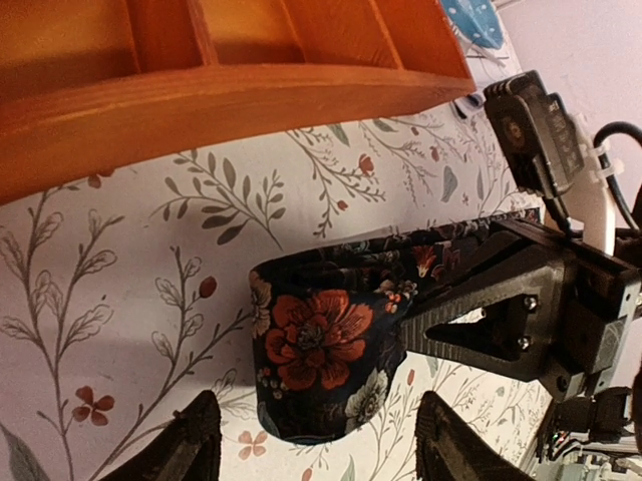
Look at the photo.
How far does the camera sit from point (259, 429)? -> Measured from the camera, point (259, 429) is 4.7 inches away.
Identify the one closer to the camera: point (304, 432) or point (419, 245). -> From the camera's viewpoint, the closer of point (304, 432) and point (419, 245) is point (304, 432).
Judging by depth only, is point (338, 131) nearer to the viewer than point (38, 88)? -> no
Tell me the distance from the viewpoint to point (362, 184). -> The camera's distance to point (362, 184) comes out to 6.8 inches.
What is the depth value of point (453, 283)? -> The estimated depth of point (453, 283) from the camera is 5.8 inches.
Could you work out the distance between point (453, 283) and point (362, 184)? -> Taking depth into account, point (453, 283) and point (362, 184) are 2.6 inches apart.
Point (338, 131) and point (259, 429): distance? -> Measured in 3D, the distance from point (338, 131) to point (259, 429) is 5.5 inches.
